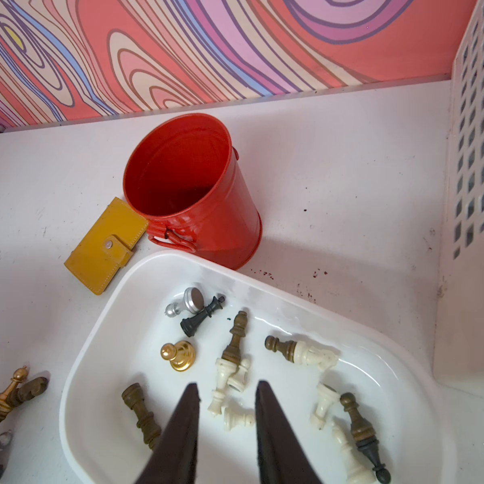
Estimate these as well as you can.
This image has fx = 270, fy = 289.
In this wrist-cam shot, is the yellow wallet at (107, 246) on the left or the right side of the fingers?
It's left for the yellow wallet at (107, 246).

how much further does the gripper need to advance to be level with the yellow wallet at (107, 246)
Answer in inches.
Around 9 inches to go.

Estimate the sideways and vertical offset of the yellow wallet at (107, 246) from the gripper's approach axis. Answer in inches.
It's 6 inches to the left and 3 inches down.

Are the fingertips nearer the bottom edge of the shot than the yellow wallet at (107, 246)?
Yes.

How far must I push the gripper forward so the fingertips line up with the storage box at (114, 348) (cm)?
12 centimetres.

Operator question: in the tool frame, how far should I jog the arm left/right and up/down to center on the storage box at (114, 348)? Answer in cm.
The alignment correction needed for the storage box at (114, 348) in the gripper's frame is 11 centimetres to the left and 11 centimetres down.

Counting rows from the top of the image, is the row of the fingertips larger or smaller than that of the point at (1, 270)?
The row number is larger for the fingertips.

